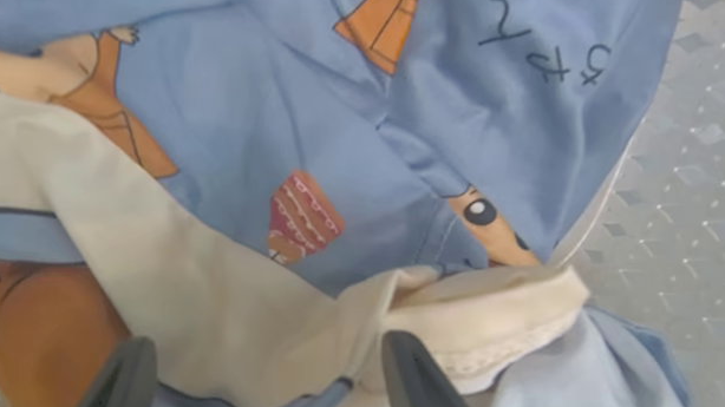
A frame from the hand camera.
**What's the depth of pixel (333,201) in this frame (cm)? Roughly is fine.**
13 cm

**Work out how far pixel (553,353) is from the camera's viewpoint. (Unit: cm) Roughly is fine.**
12 cm

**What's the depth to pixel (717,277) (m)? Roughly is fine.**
0.17 m

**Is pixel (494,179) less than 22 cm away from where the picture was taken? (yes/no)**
Yes

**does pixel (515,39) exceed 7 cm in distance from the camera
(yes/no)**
Yes

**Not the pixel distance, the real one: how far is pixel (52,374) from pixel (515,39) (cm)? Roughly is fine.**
12 cm

